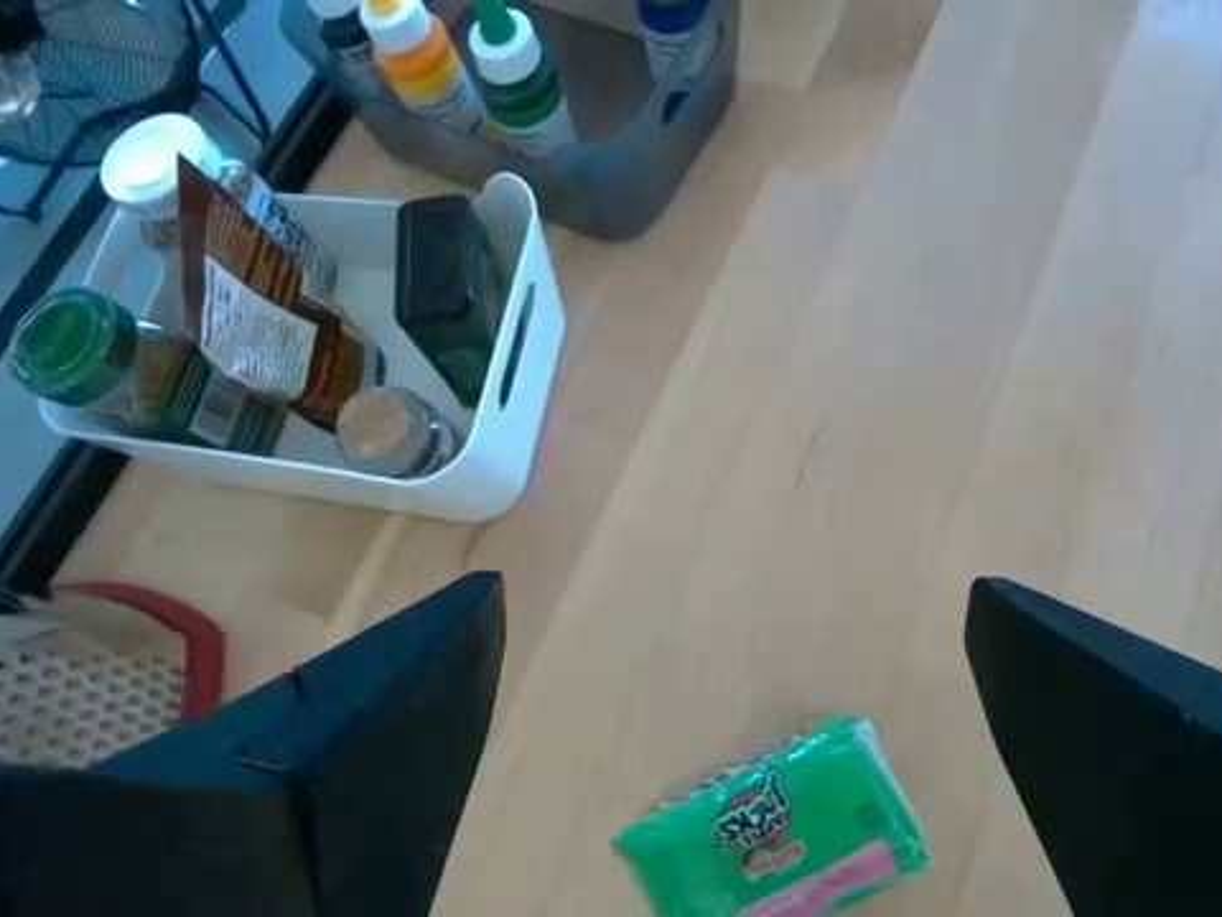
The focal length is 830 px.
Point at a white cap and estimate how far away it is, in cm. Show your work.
Location: (166, 138)
Edges: (119, 202), (196, 125)
Span in the image = √((196 − 119)² + (202 − 125)²) = 109 px
True span ≈ 4.5 cm
Distance = focal length × true span / span in the image = 830 × 4.5 / 109 = 34.3 cm
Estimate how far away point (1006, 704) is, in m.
0.094
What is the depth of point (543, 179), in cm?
39.0
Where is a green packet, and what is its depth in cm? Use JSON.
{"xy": [787, 836], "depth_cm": 27.9}
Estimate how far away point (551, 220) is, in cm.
42.4
